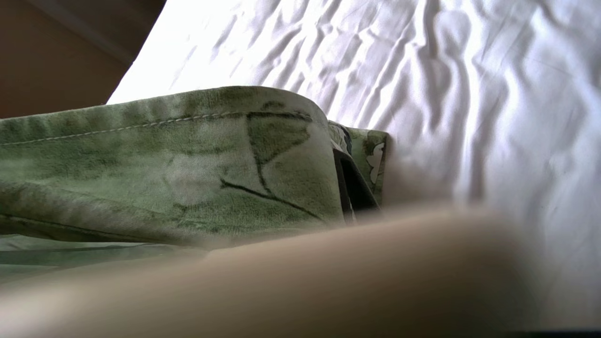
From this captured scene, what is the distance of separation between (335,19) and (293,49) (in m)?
0.07

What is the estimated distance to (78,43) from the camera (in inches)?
48.38

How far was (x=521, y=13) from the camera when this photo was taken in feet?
1.04

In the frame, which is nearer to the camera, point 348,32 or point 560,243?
point 560,243

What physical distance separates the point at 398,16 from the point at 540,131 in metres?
0.22

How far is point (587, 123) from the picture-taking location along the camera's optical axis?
26.3cm

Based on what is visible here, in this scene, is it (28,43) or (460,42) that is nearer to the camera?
(460,42)

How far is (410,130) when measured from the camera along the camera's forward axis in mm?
334

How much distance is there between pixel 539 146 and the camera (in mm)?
276

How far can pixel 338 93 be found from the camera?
0.40 metres

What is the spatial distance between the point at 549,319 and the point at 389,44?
0.32 meters

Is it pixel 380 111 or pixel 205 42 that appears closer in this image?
pixel 380 111

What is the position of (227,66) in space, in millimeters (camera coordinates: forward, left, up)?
(507, 124, 173)

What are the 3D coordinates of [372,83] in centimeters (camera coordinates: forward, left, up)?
(37.6, -8.8, 10.7)

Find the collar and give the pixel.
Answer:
[187,164]

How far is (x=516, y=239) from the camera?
26.3 centimetres

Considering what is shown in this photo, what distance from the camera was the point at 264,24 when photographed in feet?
1.63

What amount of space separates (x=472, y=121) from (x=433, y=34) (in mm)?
124
